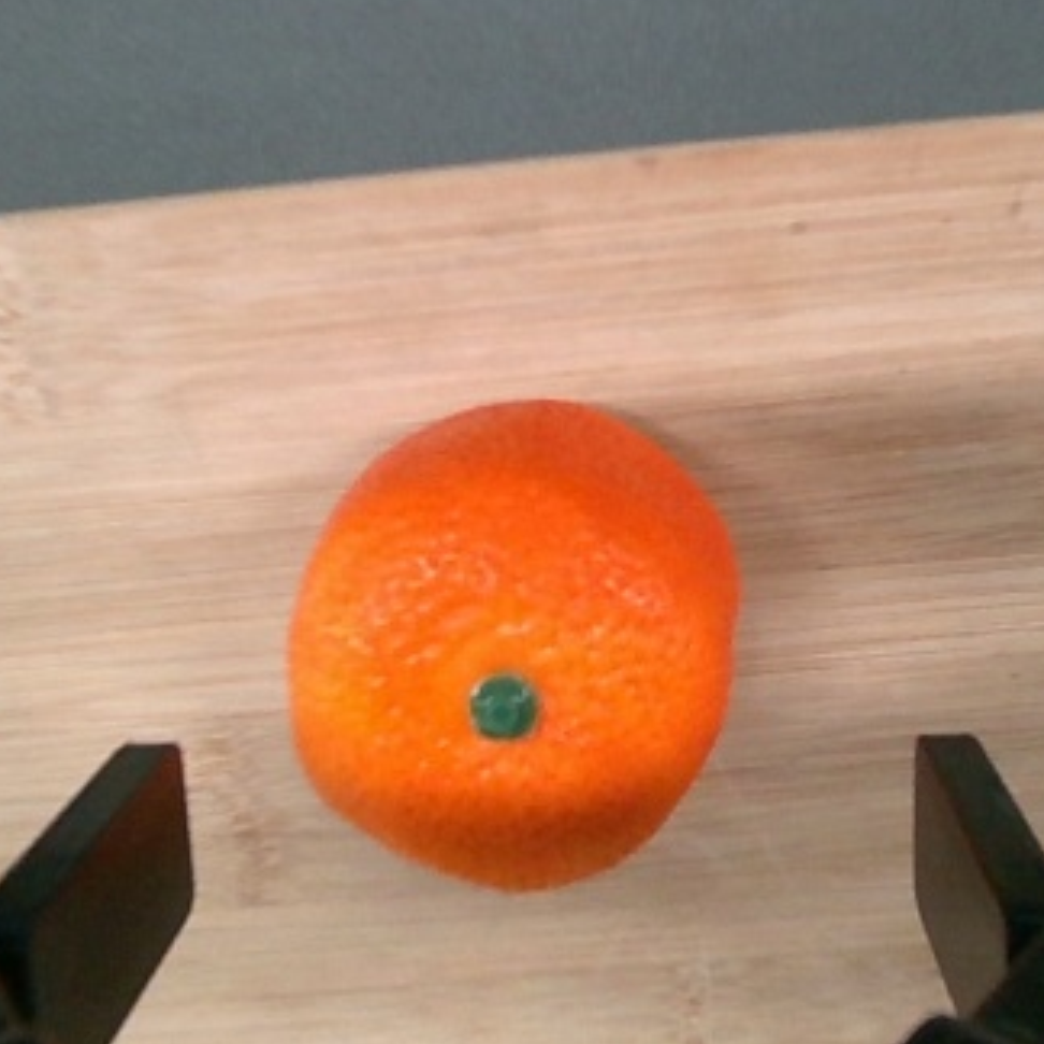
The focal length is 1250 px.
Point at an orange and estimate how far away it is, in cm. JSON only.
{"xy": [520, 578], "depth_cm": 16.5}
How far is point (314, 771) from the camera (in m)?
0.174
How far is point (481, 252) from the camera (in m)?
0.207
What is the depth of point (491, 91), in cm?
21.5
